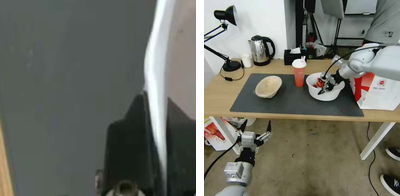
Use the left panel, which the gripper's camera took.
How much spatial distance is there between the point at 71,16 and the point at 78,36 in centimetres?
1.3

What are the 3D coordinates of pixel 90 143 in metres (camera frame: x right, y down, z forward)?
(-0.005, 0.026, 0.232)

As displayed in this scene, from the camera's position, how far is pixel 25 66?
244 mm

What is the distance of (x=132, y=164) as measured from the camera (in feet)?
0.34

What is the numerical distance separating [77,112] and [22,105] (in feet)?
0.14

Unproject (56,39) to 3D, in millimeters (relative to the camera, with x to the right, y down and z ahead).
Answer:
(-31, -34, 243)

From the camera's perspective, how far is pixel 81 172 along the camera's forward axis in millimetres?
231

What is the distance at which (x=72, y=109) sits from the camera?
0.24m

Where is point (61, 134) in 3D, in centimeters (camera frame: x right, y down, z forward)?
(-2.7, 2.1, 23.6)

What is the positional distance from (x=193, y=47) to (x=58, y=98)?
106 mm

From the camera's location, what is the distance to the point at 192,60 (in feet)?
0.59

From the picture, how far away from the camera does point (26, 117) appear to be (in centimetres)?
24.0

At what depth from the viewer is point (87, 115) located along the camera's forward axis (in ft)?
0.77

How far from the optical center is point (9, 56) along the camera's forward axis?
247 mm

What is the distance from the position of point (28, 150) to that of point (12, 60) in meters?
0.05

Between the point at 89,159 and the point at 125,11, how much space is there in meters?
0.09

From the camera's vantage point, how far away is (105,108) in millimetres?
233
